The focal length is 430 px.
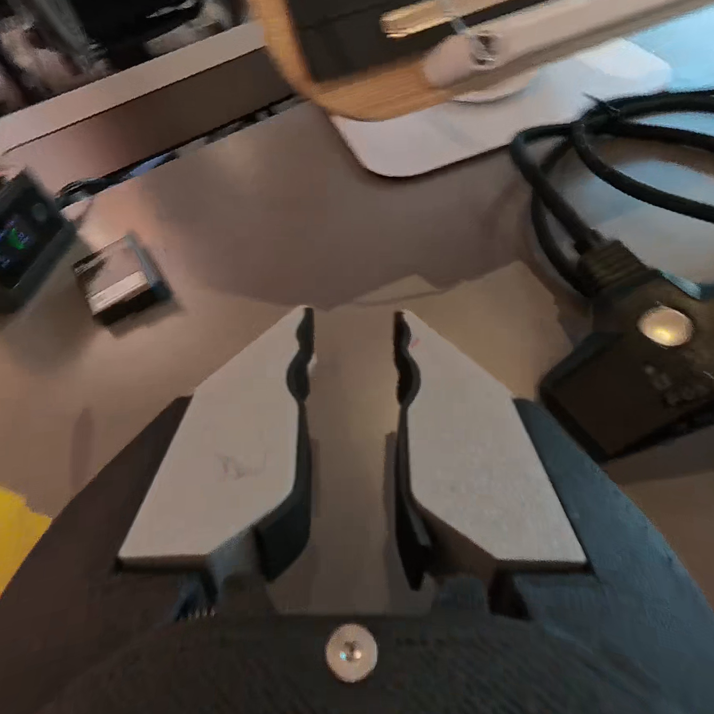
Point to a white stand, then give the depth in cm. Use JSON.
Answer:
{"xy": [498, 128], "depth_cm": 28.4}

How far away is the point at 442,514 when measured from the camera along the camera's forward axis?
7.0 centimetres

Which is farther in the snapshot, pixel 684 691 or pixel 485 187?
pixel 485 187

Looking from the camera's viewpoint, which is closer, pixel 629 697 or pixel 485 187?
pixel 629 697

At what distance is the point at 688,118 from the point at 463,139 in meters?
0.140

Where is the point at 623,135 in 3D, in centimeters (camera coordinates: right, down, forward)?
(16.7, -14.0, 26.7)

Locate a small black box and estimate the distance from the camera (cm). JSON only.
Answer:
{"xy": [121, 278], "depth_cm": 24.0}

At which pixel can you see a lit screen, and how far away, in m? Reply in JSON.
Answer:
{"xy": [4, 244], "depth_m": 0.237}

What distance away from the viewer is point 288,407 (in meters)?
0.092

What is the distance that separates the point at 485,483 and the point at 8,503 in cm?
13.9

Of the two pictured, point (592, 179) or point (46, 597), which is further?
point (592, 179)

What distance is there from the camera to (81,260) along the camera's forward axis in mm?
254

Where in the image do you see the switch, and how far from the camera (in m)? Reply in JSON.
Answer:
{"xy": [708, 361], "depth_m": 0.151}

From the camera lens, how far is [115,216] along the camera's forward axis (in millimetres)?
290

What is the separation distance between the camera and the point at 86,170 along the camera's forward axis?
12.74 inches

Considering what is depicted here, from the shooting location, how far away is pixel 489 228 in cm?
24.3

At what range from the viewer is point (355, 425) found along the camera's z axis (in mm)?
191

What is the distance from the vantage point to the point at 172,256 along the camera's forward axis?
0.262 meters

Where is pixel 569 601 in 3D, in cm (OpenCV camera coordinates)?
(2.9, 3.3, 5.9)

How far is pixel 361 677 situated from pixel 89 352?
0.235 m

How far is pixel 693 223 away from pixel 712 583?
0.178m
